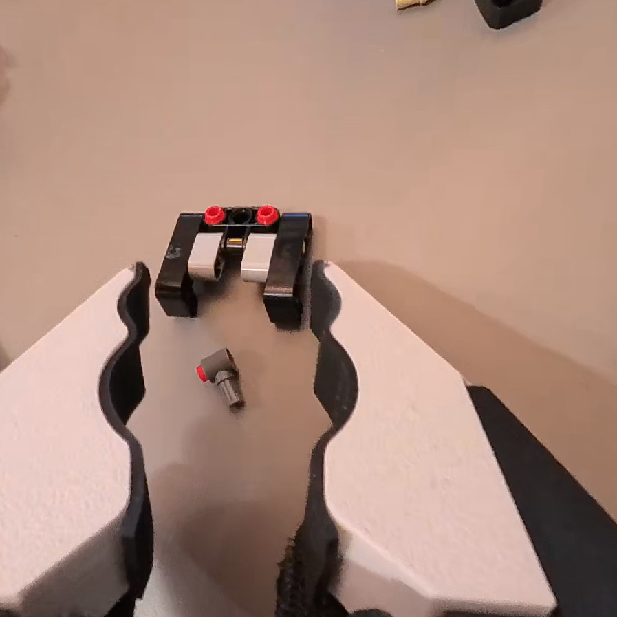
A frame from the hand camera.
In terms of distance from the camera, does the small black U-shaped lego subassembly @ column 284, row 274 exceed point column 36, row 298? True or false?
false

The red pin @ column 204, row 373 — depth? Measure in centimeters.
around 14.8 cm

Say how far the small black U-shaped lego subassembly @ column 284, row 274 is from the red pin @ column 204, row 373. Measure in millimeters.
around 35 mm

